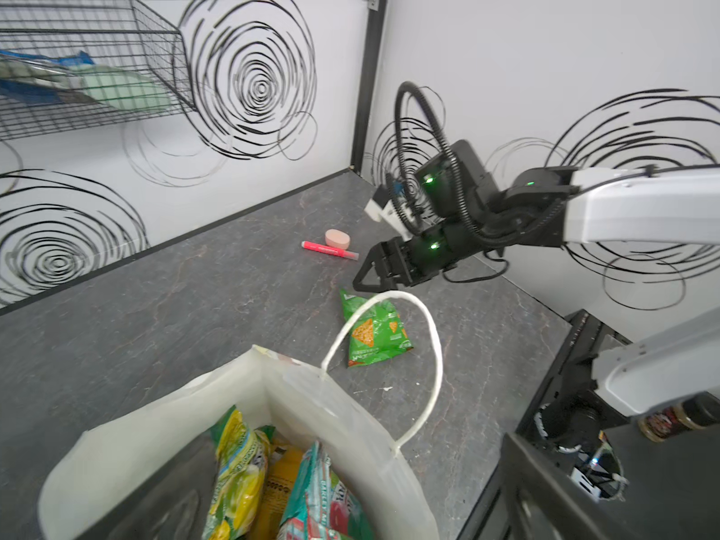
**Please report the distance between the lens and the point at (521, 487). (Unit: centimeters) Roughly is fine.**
8 cm.

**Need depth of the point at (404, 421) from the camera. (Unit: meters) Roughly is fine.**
0.48 m.

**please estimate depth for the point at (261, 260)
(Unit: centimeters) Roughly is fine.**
66 cm.

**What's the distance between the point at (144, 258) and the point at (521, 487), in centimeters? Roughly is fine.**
72 cm.

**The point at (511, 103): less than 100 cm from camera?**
Yes.

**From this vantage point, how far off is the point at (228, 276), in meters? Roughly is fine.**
0.61 m.

